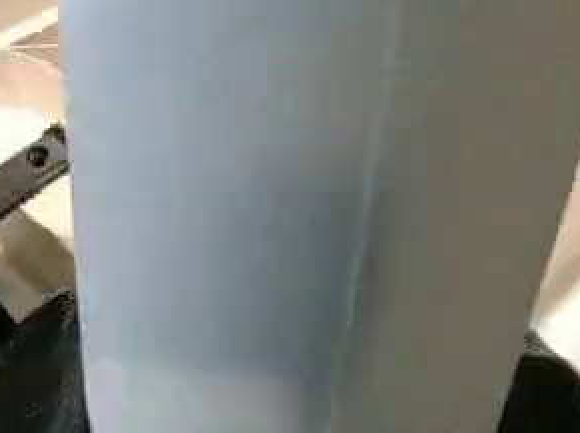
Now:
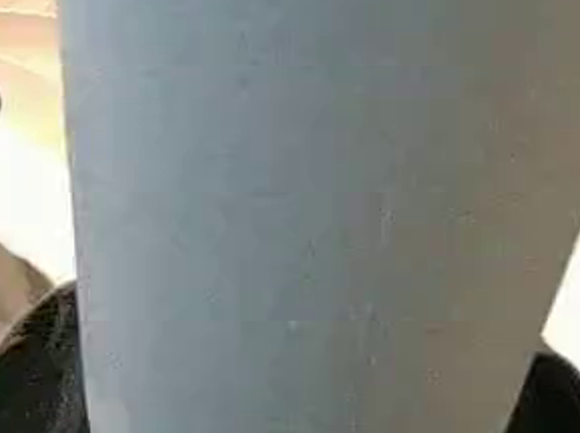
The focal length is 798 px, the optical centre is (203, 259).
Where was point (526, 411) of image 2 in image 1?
on the gripper
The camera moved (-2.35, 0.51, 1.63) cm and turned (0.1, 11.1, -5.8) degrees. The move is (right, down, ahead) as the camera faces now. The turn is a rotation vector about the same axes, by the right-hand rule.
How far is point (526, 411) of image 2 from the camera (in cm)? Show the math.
In image 1: it moves with the camera, so can't triangulate
Depth by eye ≈ 7.2 cm
